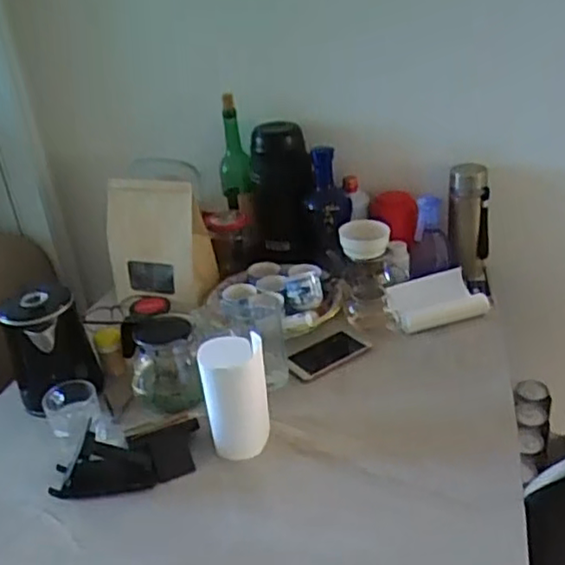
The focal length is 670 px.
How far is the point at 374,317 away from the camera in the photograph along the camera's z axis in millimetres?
1113

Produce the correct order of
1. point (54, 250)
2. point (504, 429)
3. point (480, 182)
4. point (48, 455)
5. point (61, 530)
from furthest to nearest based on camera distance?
1. point (54, 250)
2. point (480, 182)
3. point (504, 429)
4. point (48, 455)
5. point (61, 530)

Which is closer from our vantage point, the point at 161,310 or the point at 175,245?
the point at 161,310

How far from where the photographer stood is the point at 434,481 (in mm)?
854

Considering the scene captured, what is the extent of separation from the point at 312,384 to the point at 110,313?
0.408m

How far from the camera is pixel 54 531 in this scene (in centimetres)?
79.3

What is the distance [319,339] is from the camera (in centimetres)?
110.6

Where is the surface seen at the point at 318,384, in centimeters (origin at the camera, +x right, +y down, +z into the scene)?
(5.5, 15.4, 100.1)

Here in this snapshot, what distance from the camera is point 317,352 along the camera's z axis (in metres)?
1.109

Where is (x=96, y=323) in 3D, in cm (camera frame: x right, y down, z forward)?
(-32.0, 7.0, 115.0)

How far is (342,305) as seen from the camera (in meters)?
1.132

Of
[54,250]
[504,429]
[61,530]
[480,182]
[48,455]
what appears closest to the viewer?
[61,530]

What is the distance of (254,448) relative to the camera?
0.875 metres

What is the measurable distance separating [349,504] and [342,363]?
10.74 inches

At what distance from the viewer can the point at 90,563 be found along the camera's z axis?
73.8cm

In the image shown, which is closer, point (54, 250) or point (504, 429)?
point (504, 429)

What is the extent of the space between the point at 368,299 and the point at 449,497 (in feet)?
1.269

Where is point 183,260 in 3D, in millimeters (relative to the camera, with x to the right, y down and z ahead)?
(-179, -41, 1215)

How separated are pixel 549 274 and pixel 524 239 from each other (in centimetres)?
8.2

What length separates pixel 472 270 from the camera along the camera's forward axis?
1214 mm

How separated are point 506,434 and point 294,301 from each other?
1.298ft

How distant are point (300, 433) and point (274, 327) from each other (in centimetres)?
17.5
